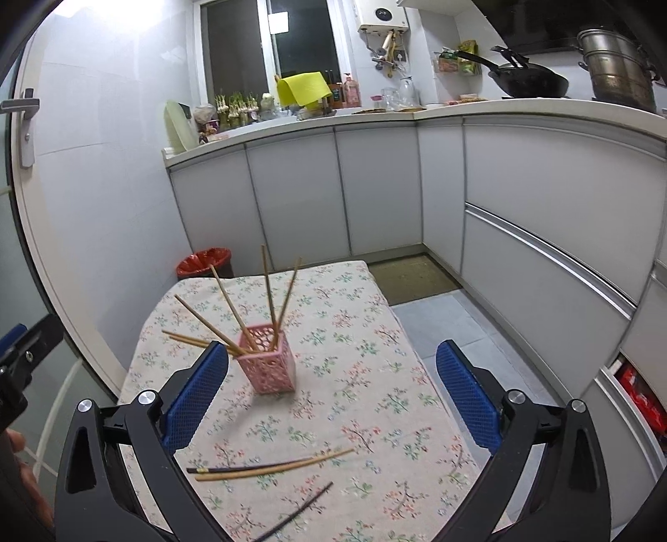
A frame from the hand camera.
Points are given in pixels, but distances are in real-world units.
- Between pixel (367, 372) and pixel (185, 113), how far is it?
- Roughly 155.6 cm in a straight line.
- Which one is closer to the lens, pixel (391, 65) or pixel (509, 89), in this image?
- Looks like pixel (509, 89).
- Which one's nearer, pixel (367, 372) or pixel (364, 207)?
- Pixel (367, 372) is nearer the lens.
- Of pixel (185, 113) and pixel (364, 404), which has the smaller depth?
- Pixel (364, 404), by the look of it.
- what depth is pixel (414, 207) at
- That's 122.4 cm.
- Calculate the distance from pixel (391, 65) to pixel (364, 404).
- The distance is about 184.2 cm.
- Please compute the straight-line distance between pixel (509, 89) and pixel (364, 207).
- Roughly 85.5 cm in a straight line.
